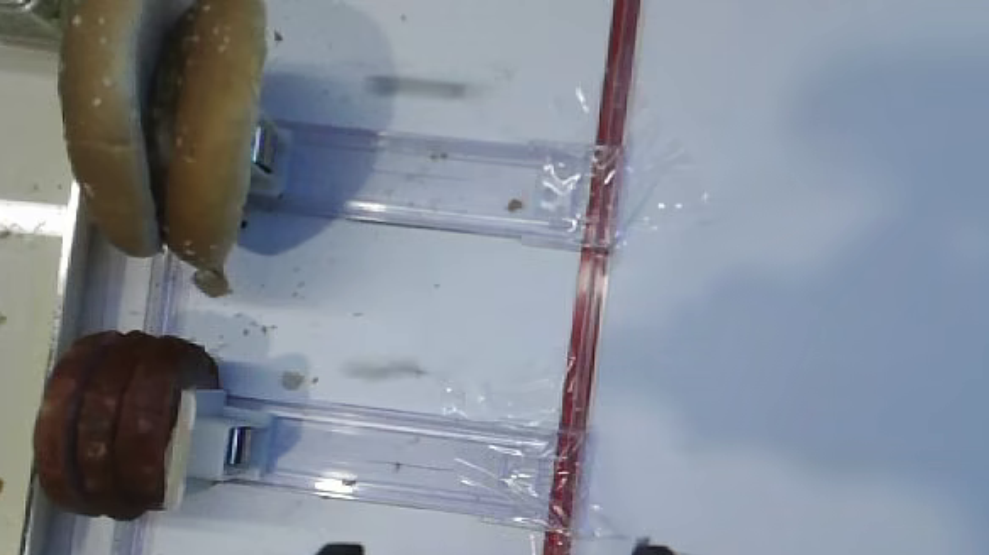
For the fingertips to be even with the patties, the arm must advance 139 millimeters.
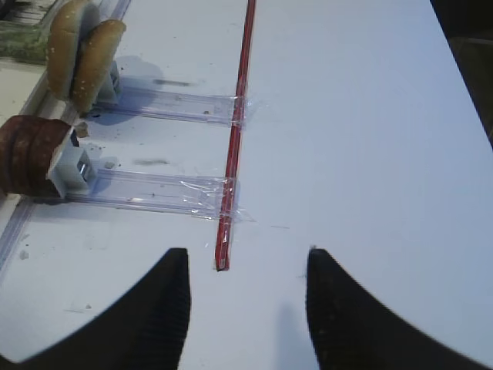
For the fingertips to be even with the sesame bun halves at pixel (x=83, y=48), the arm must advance 230 millimeters.
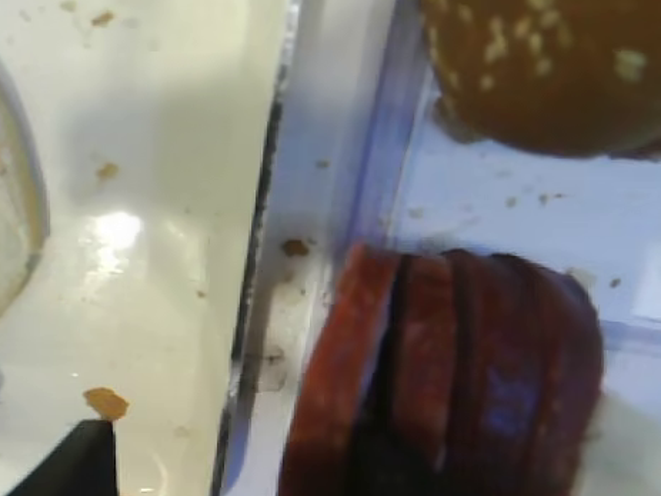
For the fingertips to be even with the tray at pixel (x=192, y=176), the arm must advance 60 millimeters.
